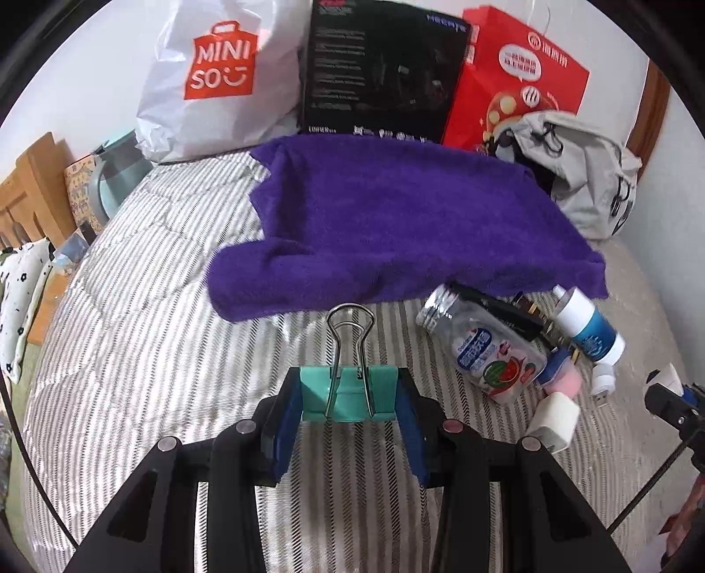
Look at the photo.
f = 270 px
The spot at <310, 533> appears at a camera distance of 9 centimetres.
distance from the spot at <513, 313> to the spot at <280, 128> is roughly 36 centimetres
The photo places the spot at <513, 313> at a depth of 16 centimetres.
The actual distance between the spot at <461, 366> and the spot at <336, 256> is close to 9 centimetres.
The distance from the camera to the spot at <280, 128> exceeds that to the spot at <461, 366> by 17 centimetres.
The photo places the spot at <298, 84> at a depth of 27 centimetres.
The distance of the spot at <310, 533> from the spot at <577, 340> is about 24 centimetres.
The spot at <577, 340> has a depth from the camera of 17 centimetres.
